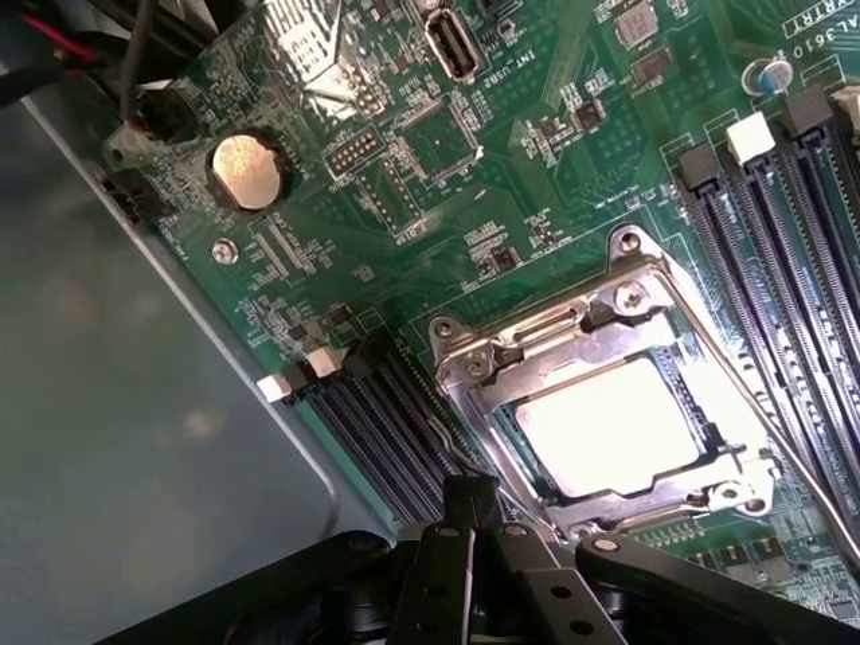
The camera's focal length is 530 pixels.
Which half of the photo would you search to find the cpu, left or right? Right
Cropping away the half of the image without the cpu, which half would be kept, right or left? Right
